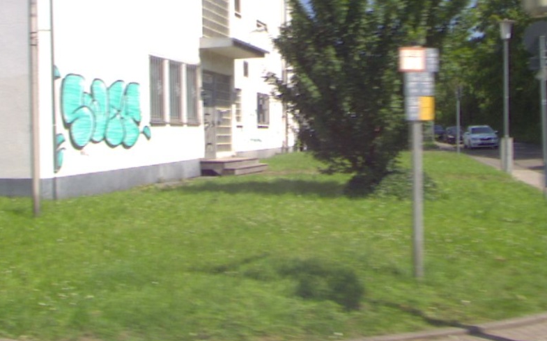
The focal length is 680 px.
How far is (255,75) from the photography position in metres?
28.1

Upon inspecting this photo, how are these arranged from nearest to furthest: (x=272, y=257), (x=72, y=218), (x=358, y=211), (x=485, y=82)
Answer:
(x=272, y=257), (x=72, y=218), (x=358, y=211), (x=485, y=82)

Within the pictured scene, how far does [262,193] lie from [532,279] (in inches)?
251

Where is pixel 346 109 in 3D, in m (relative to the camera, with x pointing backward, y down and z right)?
(-11.27, -0.97, 1.18)

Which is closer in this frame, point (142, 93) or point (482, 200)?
point (482, 200)

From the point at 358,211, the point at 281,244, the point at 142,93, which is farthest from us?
the point at 142,93

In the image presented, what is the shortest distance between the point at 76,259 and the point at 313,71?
253 inches

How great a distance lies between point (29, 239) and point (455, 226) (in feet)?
17.1

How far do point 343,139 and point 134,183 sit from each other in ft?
16.9

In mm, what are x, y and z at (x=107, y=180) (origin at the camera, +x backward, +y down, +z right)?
(-13788, 198, -3393)

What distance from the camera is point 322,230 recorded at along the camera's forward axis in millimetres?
8433

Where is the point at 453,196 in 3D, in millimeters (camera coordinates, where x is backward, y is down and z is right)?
(-12347, 445, 3180)

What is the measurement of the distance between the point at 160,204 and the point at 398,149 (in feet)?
13.8

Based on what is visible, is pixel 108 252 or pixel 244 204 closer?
pixel 108 252

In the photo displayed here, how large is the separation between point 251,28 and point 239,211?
62.5ft

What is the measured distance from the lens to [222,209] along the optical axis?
9696mm

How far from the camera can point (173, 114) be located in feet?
54.7

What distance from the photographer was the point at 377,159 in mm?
11845

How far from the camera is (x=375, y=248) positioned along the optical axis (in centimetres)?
738

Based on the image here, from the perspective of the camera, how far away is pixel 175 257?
6.80m

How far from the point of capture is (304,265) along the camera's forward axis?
21.5ft

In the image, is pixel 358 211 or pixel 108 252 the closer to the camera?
pixel 108 252

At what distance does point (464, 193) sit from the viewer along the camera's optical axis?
13322 mm
